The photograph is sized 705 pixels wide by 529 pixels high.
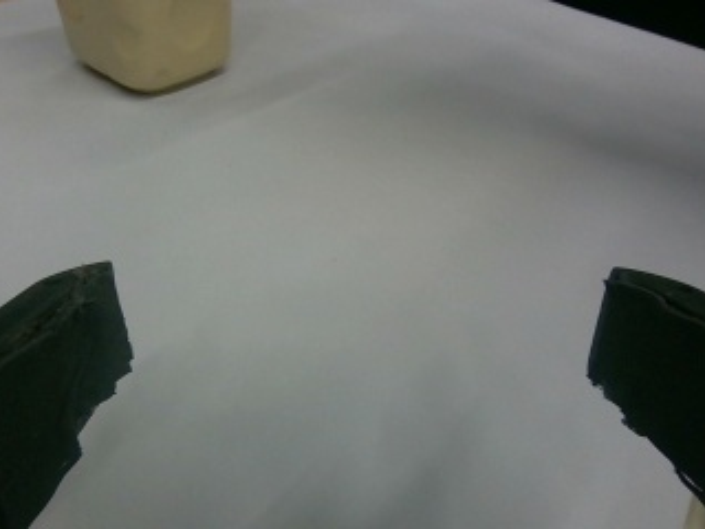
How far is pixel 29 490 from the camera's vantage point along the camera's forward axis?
0.060m

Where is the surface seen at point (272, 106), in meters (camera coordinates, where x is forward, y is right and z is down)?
(0.292, -0.050, -0.097)

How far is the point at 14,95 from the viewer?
256mm

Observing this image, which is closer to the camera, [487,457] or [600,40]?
[487,457]

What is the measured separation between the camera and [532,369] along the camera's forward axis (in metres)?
0.186

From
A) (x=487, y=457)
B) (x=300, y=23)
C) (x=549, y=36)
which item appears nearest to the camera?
(x=487, y=457)

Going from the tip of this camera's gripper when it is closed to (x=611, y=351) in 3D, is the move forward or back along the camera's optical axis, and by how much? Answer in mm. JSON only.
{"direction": "back", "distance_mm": 28}

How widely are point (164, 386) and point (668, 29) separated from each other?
0.632 metres

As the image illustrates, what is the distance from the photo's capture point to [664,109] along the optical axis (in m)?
0.377

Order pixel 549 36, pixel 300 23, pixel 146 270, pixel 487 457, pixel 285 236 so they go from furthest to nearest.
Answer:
pixel 549 36 → pixel 300 23 → pixel 285 236 → pixel 146 270 → pixel 487 457

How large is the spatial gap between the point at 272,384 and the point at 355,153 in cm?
15.2

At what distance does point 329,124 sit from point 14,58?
208 mm

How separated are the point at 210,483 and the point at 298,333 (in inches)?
2.39

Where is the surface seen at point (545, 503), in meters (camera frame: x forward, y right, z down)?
(0.151, 0.059, 0.073)

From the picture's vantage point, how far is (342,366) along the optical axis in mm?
172

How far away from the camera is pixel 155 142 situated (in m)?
0.247

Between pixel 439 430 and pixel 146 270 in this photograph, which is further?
pixel 146 270

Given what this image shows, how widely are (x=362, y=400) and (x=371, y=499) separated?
1.27 inches

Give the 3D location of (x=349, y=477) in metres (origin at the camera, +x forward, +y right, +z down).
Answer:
(0.145, -0.001, 0.065)

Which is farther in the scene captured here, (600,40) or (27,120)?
(600,40)

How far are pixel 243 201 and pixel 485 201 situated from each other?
0.412 feet

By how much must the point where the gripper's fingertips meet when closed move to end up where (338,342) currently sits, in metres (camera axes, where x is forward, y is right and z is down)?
(0.065, -0.005, 0.022)

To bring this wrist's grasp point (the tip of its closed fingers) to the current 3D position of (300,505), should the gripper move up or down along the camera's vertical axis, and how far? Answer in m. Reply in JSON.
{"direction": "down", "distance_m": 0.062}

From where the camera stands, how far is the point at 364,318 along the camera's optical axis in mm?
189

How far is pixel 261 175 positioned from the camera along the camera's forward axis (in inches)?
9.52

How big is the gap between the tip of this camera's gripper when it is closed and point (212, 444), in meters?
0.071

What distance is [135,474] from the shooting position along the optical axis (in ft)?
0.437
